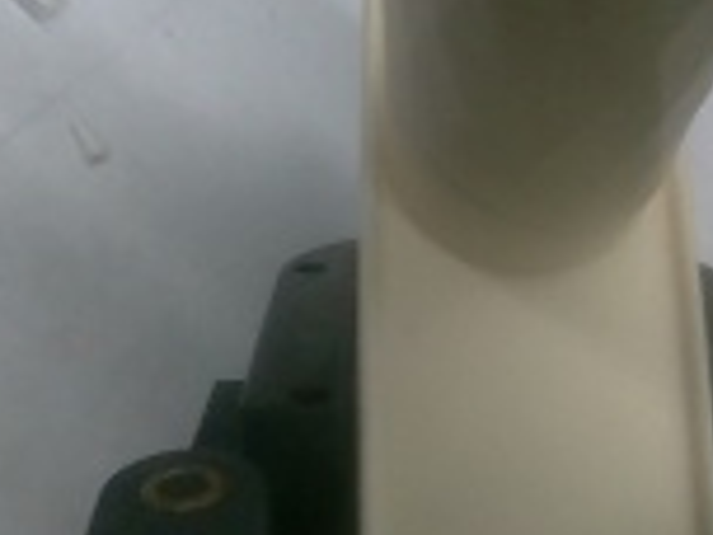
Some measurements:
**Question:** what depth is pixel (630, 110) at
Round it. Answer in a sentence.
**Answer:** Measured from the camera, pixel (630, 110) is 8 cm away.

**Question:** Give me the depth of pixel (659, 293). Round it. Answer in a sentence.
**Answer:** The distance between the lens and pixel (659, 293) is 9 cm.

**Question:** Could you estimate how far pixel (396, 429) is from the camera? Round it. Answer in a sentence.
**Answer:** From the lens, pixel (396, 429) is about 8 cm away.

**Question:** Find the distance between pixel (410, 335) and the camera. Round it. Answer in a sentence.
**Answer:** From where the picture was taken, pixel (410, 335) is about 8 cm away.

**Question:** For this image, determine the depth of pixel (602, 377). Round it. Answer in a sentence.
**Answer:** In this image, the depth of pixel (602, 377) is roughly 8 cm.

**Question:** What's the camera depth reading for pixel (443, 420)? Round it. Answer in a sentence.
**Answer:** Pixel (443, 420) sits 8 cm from the camera.

